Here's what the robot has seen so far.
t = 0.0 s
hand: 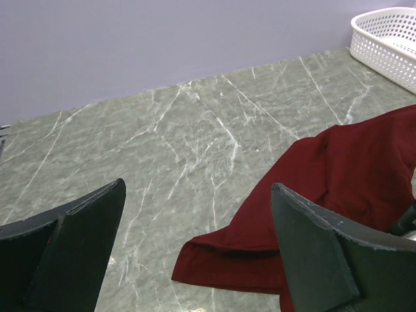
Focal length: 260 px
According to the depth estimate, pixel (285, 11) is 630 millimeters from the camera.
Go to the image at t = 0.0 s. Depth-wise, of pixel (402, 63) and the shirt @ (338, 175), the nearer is the shirt @ (338, 175).
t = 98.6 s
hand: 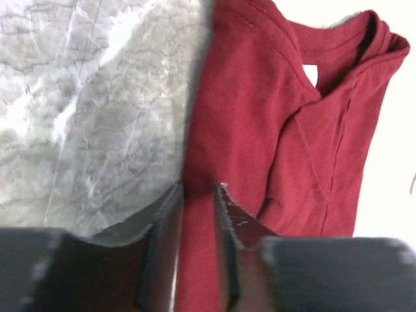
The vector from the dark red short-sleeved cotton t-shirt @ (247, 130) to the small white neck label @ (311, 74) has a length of 70 millimeters.
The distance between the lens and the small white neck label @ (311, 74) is 180 millimeters.
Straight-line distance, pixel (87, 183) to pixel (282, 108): 125 millimeters.
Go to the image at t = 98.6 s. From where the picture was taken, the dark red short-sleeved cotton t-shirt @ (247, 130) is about 155 millimeters away.
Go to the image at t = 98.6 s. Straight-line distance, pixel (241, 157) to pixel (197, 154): 31 millimeters.
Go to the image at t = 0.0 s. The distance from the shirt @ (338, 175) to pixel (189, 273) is 270 millimeters.
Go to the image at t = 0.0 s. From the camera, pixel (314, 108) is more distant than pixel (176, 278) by 227 millimeters.
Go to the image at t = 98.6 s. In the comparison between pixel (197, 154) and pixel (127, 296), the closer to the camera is pixel (127, 296).
